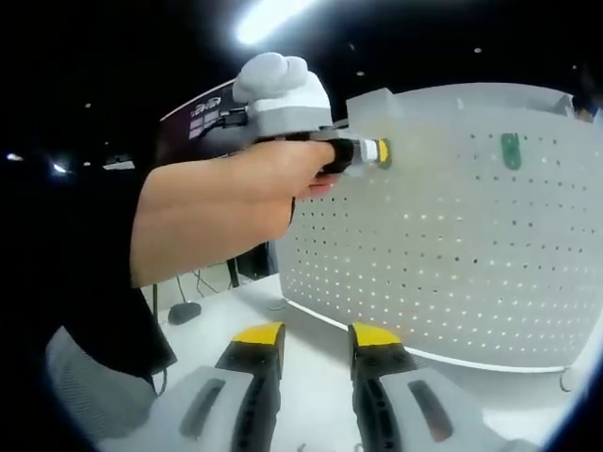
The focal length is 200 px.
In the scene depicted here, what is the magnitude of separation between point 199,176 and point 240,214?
0.032m

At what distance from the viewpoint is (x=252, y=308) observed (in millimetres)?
472

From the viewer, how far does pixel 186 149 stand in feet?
2.131

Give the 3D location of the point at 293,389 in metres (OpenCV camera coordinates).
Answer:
(-0.028, 0.233, 0.223)

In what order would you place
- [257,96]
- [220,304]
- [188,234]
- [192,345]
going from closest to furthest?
1. [188,234]
2. [257,96]
3. [192,345]
4. [220,304]

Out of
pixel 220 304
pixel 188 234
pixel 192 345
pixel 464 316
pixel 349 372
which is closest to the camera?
pixel 188 234

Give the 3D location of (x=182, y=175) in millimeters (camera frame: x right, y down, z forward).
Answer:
(-72, -30, 90)

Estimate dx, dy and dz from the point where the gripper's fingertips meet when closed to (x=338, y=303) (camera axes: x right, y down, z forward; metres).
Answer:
(0.039, 0.087, 0.240)

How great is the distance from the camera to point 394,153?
245 millimetres

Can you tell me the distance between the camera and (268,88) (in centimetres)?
11.2

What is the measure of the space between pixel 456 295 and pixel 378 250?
139 millimetres

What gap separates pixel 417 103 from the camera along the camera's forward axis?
206.2 centimetres

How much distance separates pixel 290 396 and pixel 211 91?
0.974m

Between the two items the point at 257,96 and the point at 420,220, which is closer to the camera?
the point at 257,96

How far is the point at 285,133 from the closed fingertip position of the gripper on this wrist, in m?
0.129

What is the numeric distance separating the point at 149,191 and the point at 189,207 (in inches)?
1.12

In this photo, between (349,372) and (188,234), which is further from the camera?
(349,372)

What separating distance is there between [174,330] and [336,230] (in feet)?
1.436

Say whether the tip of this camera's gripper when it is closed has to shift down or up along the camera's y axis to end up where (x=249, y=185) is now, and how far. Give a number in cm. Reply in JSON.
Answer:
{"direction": "up", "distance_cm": 8.0}

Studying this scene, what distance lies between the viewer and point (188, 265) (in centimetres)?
9.8

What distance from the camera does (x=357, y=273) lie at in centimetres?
32.6

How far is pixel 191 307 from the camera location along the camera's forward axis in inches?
16.82

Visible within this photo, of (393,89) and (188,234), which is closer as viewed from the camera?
(188,234)

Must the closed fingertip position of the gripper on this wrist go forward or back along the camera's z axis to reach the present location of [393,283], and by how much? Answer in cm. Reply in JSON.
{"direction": "forward", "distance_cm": 15.2}

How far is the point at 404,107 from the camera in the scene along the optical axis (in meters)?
2.212

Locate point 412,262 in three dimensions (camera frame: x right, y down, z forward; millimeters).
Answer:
(140, 45, 254)

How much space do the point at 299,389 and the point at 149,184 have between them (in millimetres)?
303
